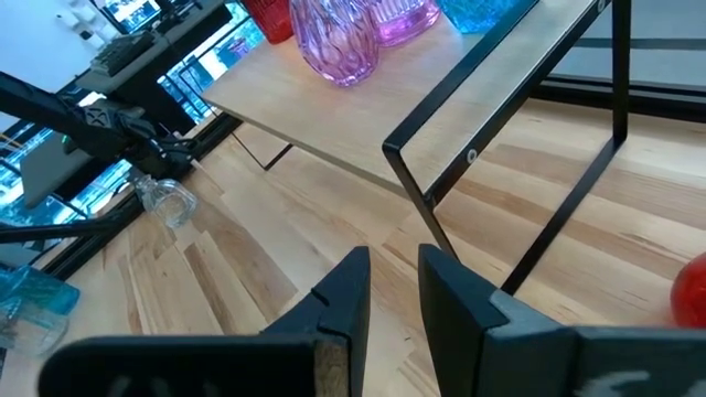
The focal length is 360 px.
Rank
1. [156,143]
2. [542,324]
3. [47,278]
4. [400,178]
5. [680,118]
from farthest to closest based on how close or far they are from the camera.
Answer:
[156,143] → [47,278] → [680,118] → [400,178] → [542,324]

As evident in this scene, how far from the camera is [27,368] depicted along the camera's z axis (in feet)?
1.663

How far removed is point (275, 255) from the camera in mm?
421

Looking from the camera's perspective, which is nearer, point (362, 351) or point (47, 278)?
point (362, 351)

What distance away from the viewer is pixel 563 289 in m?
0.254

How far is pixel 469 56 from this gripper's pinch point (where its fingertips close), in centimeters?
10.9

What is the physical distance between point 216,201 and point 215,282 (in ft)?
0.564

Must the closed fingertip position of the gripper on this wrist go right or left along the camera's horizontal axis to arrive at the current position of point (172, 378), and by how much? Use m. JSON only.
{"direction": "left", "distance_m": 0.029}

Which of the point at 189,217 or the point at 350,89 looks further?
the point at 189,217

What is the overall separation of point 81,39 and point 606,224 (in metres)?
3.325

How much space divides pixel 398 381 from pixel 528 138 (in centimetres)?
25.9

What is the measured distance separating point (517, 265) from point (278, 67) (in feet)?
1.009

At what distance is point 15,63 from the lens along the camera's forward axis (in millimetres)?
2353

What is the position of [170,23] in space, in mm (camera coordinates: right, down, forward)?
(-551, -510, 1030)

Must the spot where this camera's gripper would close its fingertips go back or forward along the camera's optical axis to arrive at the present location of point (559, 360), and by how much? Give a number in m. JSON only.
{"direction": "back", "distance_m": 0.067}

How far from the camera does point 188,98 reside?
1056 mm

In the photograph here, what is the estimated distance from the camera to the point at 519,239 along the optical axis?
11.55 inches

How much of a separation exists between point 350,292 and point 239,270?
0.393 m

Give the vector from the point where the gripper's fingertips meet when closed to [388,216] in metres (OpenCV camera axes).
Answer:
(0.020, 0.000, 0.269)

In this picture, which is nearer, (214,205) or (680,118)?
(680,118)

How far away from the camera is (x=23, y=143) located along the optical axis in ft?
8.432

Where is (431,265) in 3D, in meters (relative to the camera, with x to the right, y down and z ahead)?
(0.018, 0.016, 0.089)

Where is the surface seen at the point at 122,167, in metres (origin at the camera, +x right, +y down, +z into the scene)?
(-0.440, -0.059, 0.658)

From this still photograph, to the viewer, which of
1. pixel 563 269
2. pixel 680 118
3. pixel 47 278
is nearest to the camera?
pixel 563 269

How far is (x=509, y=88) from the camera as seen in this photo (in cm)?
19.2

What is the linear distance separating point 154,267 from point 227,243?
0.141 m

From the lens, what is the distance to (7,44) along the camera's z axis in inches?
90.67
